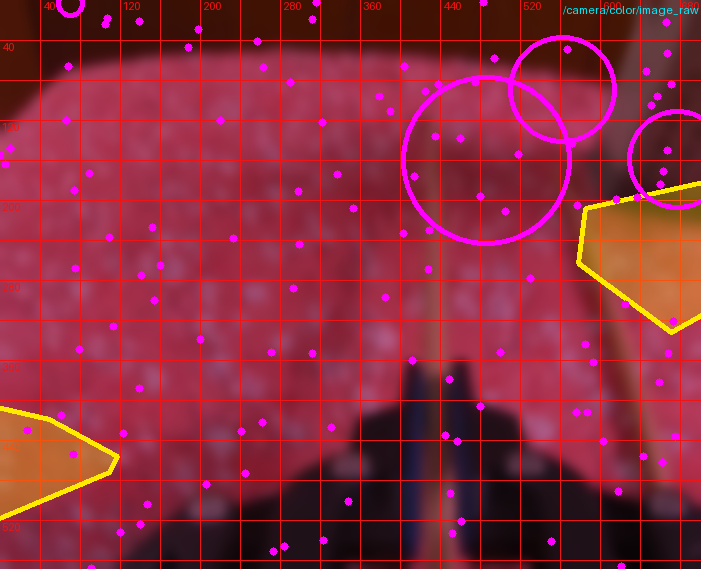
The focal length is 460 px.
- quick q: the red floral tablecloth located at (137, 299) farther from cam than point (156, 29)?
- no
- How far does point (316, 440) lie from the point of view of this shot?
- 5.9 inches
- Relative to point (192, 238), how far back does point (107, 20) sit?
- 37.0 inches
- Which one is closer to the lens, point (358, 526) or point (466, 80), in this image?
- point (358, 526)
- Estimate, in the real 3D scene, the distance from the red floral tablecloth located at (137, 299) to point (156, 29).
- 54.1 inches
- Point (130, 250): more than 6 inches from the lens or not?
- yes
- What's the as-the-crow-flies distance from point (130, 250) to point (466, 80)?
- 10.0 inches
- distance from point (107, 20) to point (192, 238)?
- 56.4 inches
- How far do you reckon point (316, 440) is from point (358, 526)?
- 3.2 inches
